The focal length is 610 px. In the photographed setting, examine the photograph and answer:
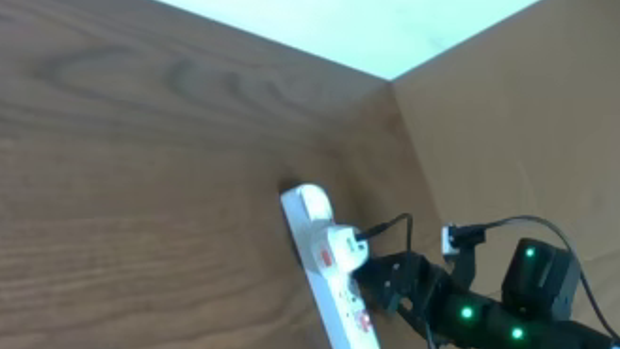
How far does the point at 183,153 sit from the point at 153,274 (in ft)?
0.423

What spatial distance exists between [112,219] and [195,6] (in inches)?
11.25

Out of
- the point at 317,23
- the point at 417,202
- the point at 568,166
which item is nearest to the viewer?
the point at 317,23

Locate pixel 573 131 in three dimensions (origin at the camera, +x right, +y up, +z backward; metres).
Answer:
(0.404, 0.067, -0.895)

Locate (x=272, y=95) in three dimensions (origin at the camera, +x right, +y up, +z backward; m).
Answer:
(-0.042, 0.094, -0.754)

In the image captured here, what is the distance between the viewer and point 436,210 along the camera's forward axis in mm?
1031

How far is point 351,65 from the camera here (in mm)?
968

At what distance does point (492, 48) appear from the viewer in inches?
38.41

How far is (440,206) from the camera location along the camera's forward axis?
40.22 inches

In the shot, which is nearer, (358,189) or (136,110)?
(136,110)

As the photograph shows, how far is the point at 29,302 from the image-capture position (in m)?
0.410

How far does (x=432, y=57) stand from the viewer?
3.402ft

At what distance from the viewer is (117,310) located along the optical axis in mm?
458

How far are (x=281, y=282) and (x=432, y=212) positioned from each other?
1.541ft

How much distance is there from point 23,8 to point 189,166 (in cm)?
17.8

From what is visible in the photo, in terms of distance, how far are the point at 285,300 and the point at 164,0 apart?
0.326 m

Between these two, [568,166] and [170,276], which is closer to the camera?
[170,276]

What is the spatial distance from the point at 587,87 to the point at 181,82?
60.4 cm

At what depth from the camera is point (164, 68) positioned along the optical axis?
1.997ft

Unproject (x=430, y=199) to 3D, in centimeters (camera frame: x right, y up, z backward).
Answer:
(21.0, -4.2, -104.1)

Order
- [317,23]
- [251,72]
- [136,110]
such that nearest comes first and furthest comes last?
[136,110]
[251,72]
[317,23]

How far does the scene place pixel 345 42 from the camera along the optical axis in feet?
2.890

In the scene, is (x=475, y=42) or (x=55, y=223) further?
(x=475, y=42)
